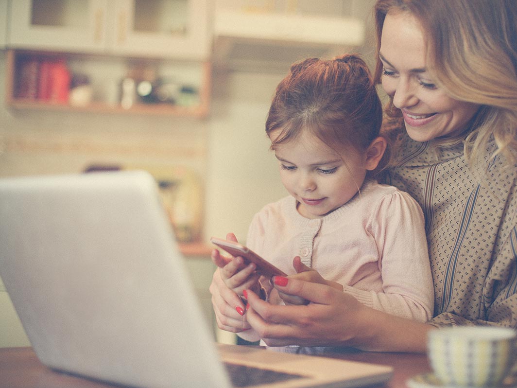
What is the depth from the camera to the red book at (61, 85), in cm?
332.0
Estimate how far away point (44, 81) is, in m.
3.307
